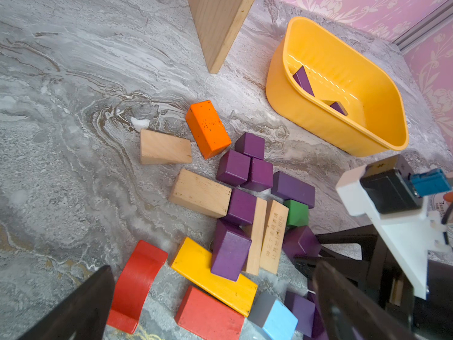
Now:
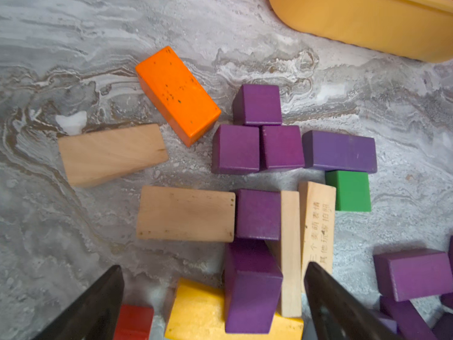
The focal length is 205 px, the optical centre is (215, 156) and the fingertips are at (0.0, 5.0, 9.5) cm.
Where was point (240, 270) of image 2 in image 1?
[228, 231]
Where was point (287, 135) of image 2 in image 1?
[265, 166]
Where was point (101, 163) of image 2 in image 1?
[158, 150]
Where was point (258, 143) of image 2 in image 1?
[249, 165]
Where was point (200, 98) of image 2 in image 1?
[221, 132]
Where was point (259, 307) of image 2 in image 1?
[234, 260]
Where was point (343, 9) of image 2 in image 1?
[305, 111]
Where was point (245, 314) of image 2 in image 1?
[225, 262]
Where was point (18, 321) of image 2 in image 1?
[75, 233]
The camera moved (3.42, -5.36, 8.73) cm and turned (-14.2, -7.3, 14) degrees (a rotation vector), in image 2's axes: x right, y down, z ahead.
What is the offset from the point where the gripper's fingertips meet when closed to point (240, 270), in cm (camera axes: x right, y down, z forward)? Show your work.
Same point in image 1: (228, 231)
Lens distortion: small
Corrected for the turn = (228, 231) rotated by (14.2, 7.3, -14) degrees = (264, 170)
Disparity in y = 170 − 270 = -100 px
Pixels from centre = 170 − 156 = 14 px
Depth = (focal length × move down − pixels from centre × move ahead) / disparity = (205 × (-5.36) − 14 × 8.73) / (-100) = (-1098.8 − 122.22) / (-100) = -1221.02 / (-100) = 12.2 cm
Right of the camera ≈ 1.5 cm
Down from the camera ≈ 6.3 cm
Offset = (right, down, depth) − fingertips = (1.5, 6.3, 12.2) − (0.0, 5.0, 9.5) = (1.5, 1.3, 2.7) cm
If I closed now, would that point be between the fingertips? no
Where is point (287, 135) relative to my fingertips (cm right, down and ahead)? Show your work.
Same point in image 1: (265, 166)
Lens distortion: small, but non-square pixels can throw off triangulation
Depth by eye ≈ 14.8 cm
Right of the camera = (x − centre x) × depth / focal length = (287 − 215) × 14.8 / 205 = 5.2 cm
Down from the camera = (y − centre y) × depth / focal length = (135 − 156) × 14.8 / 205 = -1.5 cm
Offset = (right, down, depth) − fingertips = (5.2, -1.5, 14.8) − (0.0, 5.0, 9.5) = (5.2, -6.5, 5.3) cm
If I closed now, would that point be between the fingertips? no
